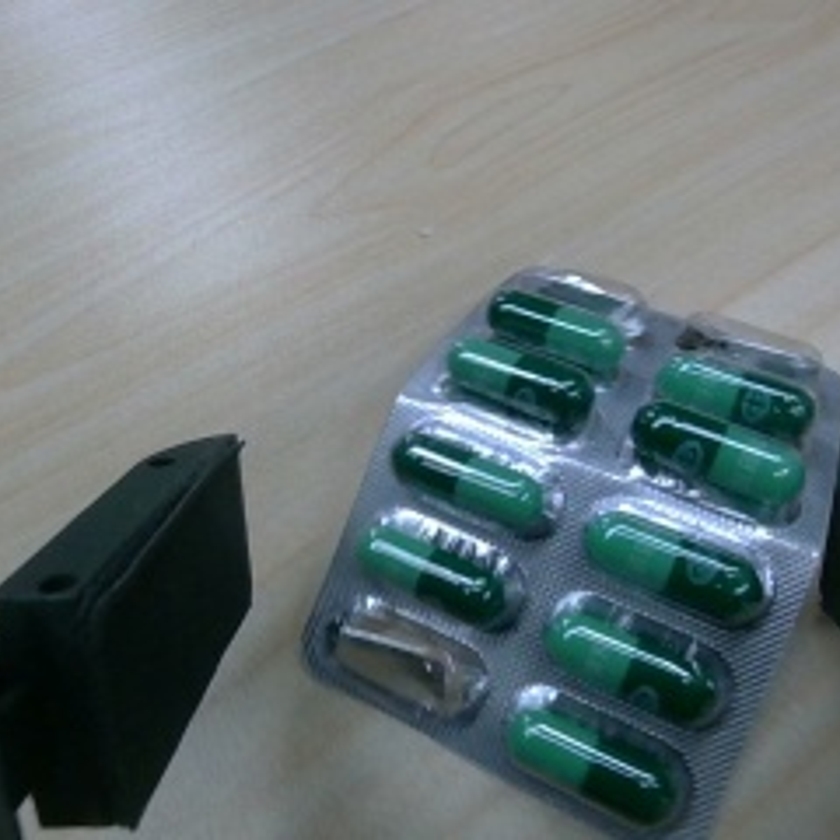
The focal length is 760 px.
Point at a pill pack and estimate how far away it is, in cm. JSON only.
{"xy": [575, 561], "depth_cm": 10.3}
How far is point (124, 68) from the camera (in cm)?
18.7
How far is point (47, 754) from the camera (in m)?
0.064
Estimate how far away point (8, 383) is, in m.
0.140
